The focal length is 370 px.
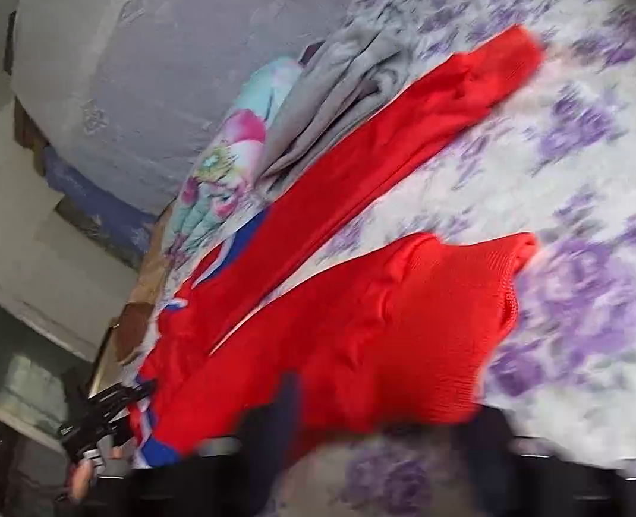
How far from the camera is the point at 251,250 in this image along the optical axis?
40.9cm

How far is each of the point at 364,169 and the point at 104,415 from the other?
1.474 feet

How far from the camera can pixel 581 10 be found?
0.159m

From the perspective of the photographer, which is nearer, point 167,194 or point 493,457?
point 493,457

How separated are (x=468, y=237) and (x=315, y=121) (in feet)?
0.879

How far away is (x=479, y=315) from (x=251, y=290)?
26.3cm

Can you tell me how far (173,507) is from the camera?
0.200 ft

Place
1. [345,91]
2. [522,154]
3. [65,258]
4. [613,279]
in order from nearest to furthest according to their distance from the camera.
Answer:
[613,279], [522,154], [345,91], [65,258]

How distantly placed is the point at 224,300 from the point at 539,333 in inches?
13.69

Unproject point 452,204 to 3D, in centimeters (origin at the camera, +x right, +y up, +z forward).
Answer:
(6.5, 2.8, 17.1)

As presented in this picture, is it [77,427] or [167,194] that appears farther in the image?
[167,194]

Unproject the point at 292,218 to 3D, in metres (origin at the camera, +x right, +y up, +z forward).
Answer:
(-0.024, 0.037, 0.342)

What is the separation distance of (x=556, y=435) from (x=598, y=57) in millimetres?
187

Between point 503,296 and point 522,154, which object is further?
point 522,154

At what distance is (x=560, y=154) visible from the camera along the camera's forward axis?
127mm

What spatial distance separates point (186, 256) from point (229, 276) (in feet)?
1.652

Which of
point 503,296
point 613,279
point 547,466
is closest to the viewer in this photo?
point 547,466

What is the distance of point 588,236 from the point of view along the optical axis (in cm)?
9.8

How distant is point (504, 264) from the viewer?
111mm

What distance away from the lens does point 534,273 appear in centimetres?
11.1

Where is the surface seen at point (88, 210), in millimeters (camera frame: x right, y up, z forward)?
(-1248, 274, 1686)

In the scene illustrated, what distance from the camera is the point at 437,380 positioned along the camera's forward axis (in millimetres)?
103

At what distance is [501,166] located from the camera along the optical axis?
0.510ft
